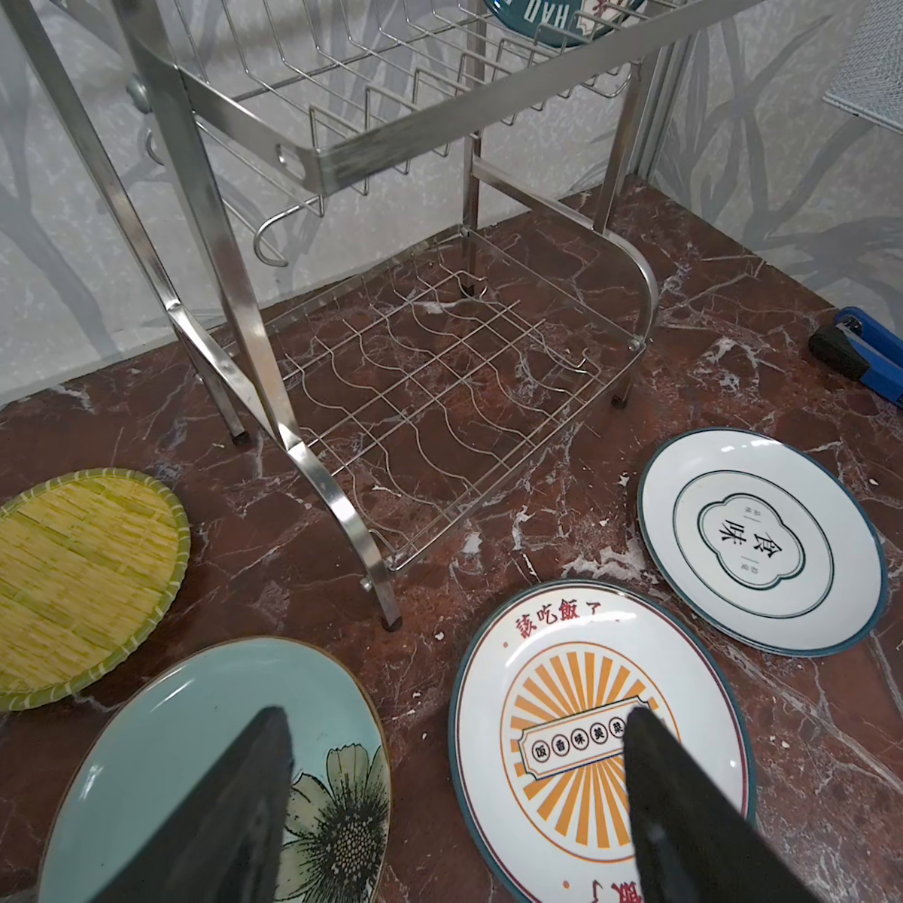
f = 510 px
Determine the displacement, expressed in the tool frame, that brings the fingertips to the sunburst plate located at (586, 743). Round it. 9 cm to the right, then 24 cm down, then 16 cm forward
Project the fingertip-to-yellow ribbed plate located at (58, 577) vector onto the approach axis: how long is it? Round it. 26 cm
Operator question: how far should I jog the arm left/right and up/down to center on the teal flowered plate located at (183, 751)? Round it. 18 cm to the left, then 23 cm down
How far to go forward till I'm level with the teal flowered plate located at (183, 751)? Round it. 16 cm
